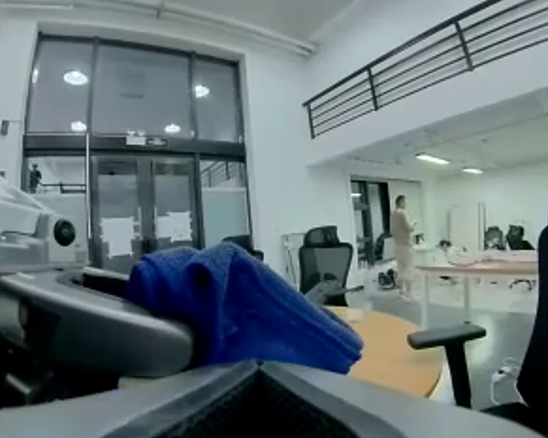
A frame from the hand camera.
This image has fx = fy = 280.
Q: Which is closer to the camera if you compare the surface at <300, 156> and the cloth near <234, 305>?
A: the cloth near <234, 305>
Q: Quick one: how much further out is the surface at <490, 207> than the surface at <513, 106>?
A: roughly 3.33 meters
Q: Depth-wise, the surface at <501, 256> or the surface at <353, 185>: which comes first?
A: the surface at <501, 256>
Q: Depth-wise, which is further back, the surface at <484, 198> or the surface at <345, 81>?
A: the surface at <484, 198>
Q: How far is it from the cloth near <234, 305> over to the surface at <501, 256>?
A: roughly 2.66 meters
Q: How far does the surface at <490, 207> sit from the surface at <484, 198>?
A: roughly 0.27 meters
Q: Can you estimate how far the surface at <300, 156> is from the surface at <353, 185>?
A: roughly 1.72 meters
